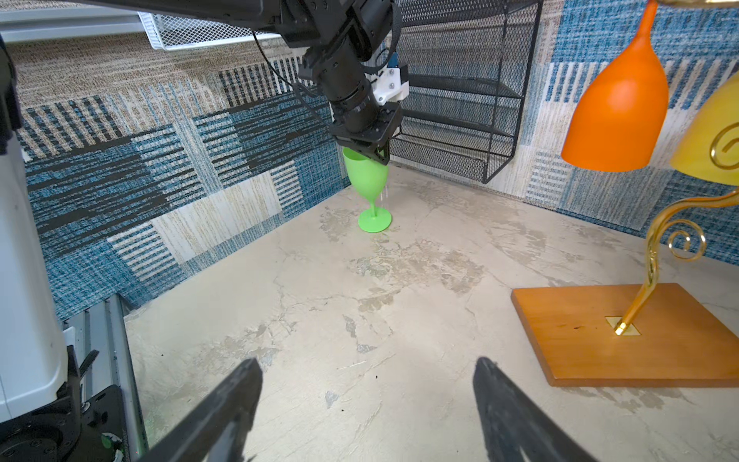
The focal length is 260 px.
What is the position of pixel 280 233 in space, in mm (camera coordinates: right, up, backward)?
(-194, -11, -595)

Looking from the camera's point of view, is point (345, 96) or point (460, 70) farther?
point (460, 70)

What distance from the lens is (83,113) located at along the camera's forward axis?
1.319 ft

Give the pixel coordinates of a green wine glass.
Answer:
(366, 176)

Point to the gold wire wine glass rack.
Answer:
(653, 262)

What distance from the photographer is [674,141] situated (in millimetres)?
405

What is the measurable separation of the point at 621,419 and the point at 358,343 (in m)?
0.291

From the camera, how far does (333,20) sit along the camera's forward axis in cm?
25.1

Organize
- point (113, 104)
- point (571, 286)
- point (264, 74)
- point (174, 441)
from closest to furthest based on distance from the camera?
1. point (174, 441)
2. point (571, 286)
3. point (113, 104)
4. point (264, 74)

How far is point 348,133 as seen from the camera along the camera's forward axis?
37.7 cm

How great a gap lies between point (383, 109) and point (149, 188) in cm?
45.6

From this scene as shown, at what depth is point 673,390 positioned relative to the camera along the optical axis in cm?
27.9

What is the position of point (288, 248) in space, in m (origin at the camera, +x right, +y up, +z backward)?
(-0.161, -0.040, -0.548)

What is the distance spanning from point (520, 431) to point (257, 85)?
2.138 ft

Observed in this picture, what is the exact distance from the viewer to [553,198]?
1.835ft

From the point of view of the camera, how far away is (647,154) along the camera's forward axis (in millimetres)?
280

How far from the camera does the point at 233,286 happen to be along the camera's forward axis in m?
0.481

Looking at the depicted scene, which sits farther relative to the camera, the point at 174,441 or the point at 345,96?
the point at 345,96

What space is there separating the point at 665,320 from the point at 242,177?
73.8 centimetres
